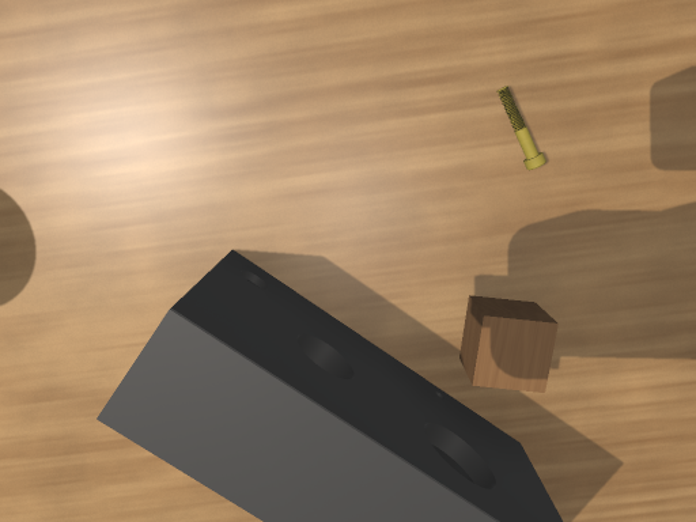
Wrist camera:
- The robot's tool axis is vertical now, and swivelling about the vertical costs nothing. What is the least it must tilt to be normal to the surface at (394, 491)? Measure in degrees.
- 0 degrees
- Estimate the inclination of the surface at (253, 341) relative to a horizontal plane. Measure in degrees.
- 90 degrees
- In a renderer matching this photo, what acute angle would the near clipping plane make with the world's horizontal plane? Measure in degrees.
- 12 degrees
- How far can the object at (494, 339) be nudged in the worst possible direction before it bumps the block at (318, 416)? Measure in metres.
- 0.019 m
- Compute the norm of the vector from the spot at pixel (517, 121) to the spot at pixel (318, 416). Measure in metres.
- 0.159 m
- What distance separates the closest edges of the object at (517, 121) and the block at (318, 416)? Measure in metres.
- 0.111 m
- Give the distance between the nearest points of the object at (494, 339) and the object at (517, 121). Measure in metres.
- 0.064 m
